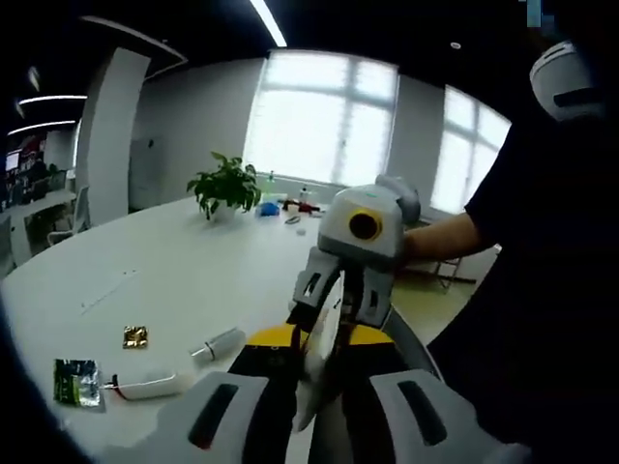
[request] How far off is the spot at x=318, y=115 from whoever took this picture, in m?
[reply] Approximately 2.195 m.
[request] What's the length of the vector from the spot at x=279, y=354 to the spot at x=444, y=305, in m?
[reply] My estimate is 2.552 m.
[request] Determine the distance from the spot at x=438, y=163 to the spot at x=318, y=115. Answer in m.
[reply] Looks like 1.610 m.
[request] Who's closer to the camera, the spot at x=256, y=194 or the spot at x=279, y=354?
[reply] The spot at x=279, y=354 sits closer.
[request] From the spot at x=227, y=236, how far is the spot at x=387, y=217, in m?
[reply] roughly 0.845 m
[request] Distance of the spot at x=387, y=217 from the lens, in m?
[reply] Estimated at 0.149 m.
